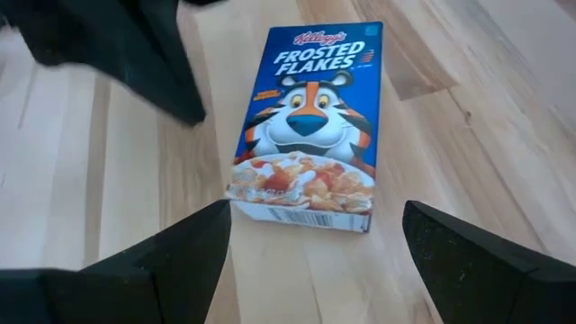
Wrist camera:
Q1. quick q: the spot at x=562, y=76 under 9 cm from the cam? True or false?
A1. False.

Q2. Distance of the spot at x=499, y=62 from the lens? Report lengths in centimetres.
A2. About 19.7 cm from the camera.

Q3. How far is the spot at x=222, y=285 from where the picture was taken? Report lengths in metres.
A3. About 0.167 m.

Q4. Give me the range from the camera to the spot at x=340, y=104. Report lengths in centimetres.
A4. 15.1 cm from the camera.

